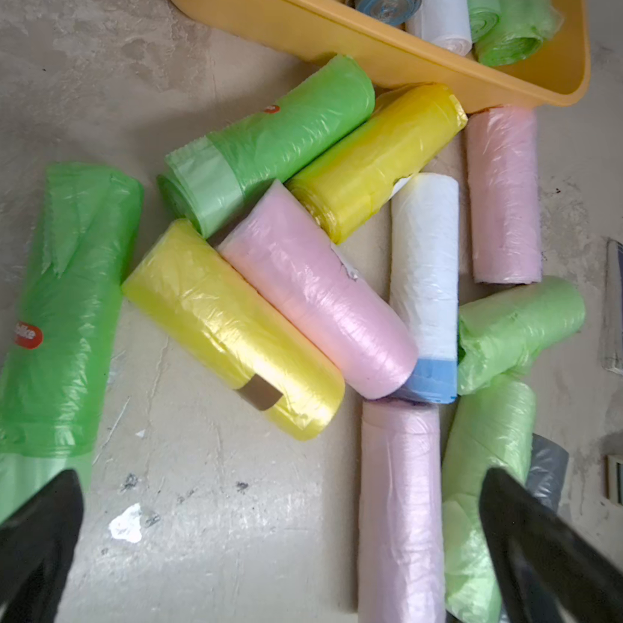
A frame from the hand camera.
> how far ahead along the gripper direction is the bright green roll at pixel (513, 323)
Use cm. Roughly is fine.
Around 17 cm.
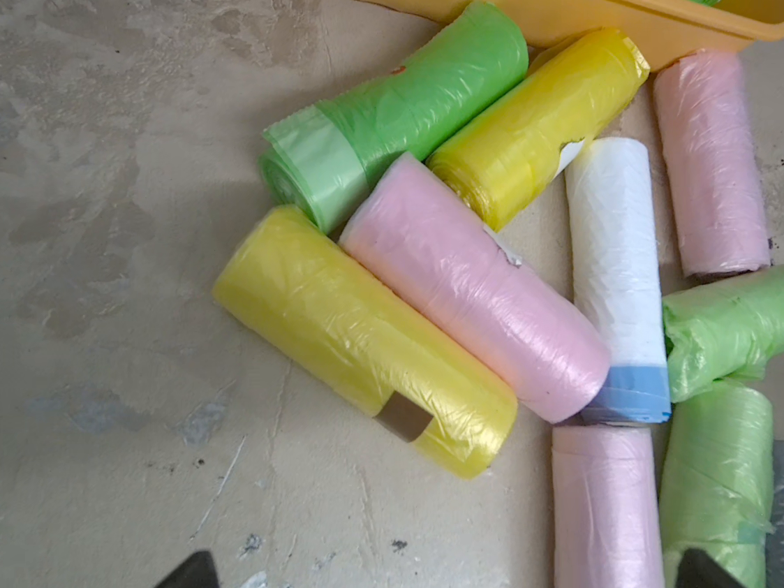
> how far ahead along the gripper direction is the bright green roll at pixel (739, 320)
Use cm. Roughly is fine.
Around 16 cm.
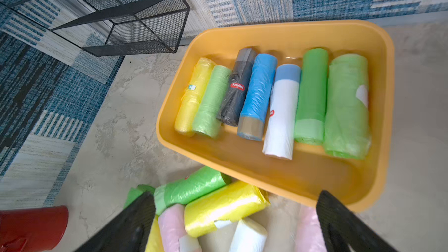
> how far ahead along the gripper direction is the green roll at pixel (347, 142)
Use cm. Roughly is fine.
Around 11 cm.
